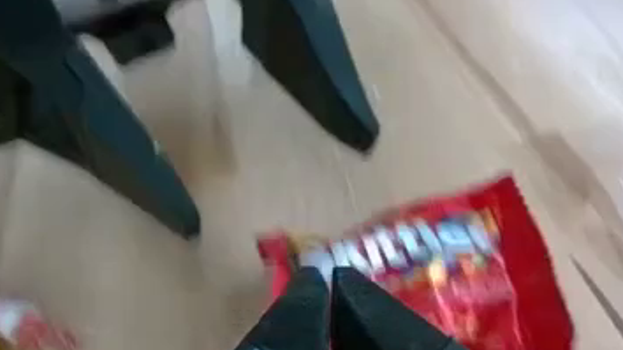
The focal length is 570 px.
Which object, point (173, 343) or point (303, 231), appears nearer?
point (173, 343)

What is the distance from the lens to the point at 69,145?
5.38 inches

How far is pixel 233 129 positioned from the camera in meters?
0.223

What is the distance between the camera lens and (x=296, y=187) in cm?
19.7

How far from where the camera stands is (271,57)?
0.577 ft

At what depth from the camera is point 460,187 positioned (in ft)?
0.622

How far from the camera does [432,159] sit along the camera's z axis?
0.654ft

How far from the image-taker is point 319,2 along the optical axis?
155 mm

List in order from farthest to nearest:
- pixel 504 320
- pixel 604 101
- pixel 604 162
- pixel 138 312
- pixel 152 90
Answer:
1. pixel 152 90
2. pixel 604 101
3. pixel 604 162
4. pixel 138 312
5. pixel 504 320

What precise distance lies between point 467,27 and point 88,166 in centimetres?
17.8

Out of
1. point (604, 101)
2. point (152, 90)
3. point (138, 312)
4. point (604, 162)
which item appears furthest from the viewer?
point (152, 90)

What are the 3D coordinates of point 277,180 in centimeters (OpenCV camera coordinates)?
(-1.2, 0.2, 20.1)

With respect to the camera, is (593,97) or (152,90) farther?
(152,90)

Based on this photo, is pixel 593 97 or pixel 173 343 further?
pixel 593 97

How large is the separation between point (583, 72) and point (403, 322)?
178mm

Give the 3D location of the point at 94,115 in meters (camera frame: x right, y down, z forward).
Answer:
(-0.049, -0.013, 0.127)

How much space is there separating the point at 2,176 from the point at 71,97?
115 mm

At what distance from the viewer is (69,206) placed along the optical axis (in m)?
0.202

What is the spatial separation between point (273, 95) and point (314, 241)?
0.259 ft

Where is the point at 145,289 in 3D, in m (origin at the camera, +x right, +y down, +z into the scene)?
(-0.051, 0.035, 0.173)

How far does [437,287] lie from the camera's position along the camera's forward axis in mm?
146

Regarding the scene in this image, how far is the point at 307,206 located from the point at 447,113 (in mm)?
66

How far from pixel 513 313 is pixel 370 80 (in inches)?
4.76
